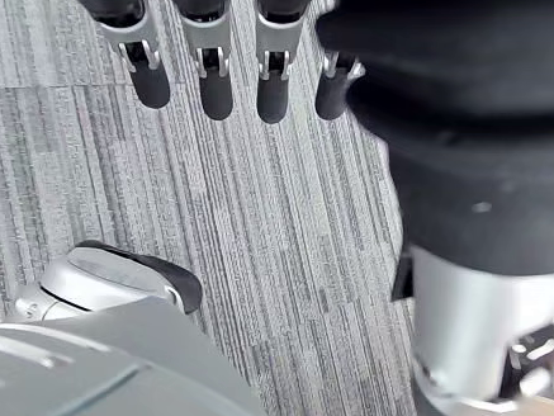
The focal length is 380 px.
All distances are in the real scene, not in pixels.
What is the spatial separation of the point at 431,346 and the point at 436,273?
1.07 inches

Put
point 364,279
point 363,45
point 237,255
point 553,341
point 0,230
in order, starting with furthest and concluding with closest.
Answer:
point 364,279
point 237,255
point 0,230
point 553,341
point 363,45

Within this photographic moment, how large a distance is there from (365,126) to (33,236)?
550 millimetres

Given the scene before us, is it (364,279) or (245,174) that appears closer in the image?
(245,174)

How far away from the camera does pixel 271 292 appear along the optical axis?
0.699 m

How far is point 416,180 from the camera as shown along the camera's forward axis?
0.219 ft

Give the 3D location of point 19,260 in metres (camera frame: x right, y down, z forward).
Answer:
(-0.330, 0.067, 0.486)

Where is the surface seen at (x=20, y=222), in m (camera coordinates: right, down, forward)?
(-0.332, 0.019, 0.488)

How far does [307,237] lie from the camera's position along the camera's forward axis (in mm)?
752

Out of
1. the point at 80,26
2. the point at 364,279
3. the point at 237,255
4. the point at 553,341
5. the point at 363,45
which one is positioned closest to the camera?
the point at 363,45

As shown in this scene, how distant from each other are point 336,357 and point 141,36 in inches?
29.25

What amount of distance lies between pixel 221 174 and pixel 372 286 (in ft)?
1.349

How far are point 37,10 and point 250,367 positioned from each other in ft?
2.072

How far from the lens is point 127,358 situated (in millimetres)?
158

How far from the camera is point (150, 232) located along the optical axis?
1.915 feet

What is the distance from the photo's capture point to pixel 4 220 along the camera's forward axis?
0.479 metres

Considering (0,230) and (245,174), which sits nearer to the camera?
(0,230)

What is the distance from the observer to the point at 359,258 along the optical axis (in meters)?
0.825

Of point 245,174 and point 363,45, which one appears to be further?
point 245,174

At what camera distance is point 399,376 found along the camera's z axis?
85.6cm

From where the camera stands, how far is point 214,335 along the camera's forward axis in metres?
0.632

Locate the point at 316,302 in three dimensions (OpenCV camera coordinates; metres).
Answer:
(0.074, 0.179, 0.751)

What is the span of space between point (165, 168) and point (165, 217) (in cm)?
7.9
